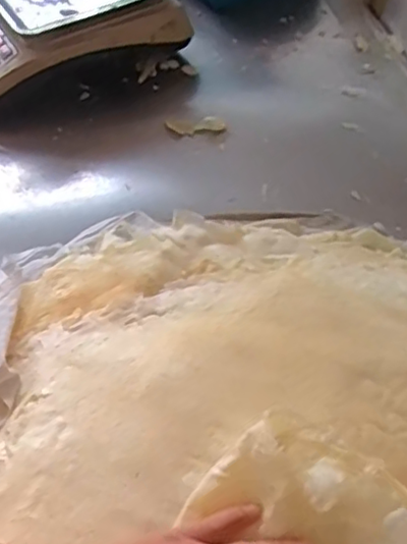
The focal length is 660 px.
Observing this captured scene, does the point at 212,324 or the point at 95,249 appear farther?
the point at 95,249

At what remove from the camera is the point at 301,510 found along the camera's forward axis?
1.573ft

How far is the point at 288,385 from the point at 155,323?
0.136 metres

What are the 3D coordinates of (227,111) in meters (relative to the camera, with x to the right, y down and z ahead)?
(0.031, -0.215, 0.887)

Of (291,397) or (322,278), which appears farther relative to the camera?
(322,278)

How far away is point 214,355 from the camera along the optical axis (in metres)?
0.572

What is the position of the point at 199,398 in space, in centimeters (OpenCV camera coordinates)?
(-0.4, 10.4, 54.2)

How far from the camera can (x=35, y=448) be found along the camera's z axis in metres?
0.512

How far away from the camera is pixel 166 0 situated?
0.850 metres

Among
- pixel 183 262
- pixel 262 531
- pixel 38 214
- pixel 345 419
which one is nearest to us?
pixel 262 531

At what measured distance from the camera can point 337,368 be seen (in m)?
0.569

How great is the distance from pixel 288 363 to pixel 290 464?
11.6cm

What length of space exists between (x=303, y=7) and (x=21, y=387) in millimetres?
849

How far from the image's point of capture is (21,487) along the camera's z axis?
49.1cm

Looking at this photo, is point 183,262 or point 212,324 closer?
point 212,324

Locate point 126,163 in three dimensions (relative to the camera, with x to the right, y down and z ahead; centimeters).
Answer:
(-9.7, -13.5, 81.3)

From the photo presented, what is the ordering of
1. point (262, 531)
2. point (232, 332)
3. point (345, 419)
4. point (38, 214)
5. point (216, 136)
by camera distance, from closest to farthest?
1. point (262, 531)
2. point (345, 419)
3. point (232, 332)
4. point (38, 214)
5. point (216, 136)

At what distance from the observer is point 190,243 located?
0.684 meters

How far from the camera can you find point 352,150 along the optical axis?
2.799 feet

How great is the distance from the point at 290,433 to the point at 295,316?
11.7 cm

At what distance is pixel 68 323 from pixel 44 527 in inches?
7.71

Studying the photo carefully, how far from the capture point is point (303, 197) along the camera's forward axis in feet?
2.661

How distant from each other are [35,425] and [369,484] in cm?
26.1
